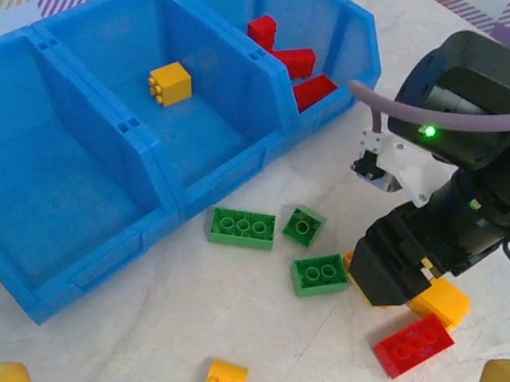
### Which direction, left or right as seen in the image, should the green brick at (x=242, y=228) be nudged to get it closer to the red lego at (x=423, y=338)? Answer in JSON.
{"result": "right"}

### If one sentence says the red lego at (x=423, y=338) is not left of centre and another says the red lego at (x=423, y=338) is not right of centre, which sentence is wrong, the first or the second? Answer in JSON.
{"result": "the second"}

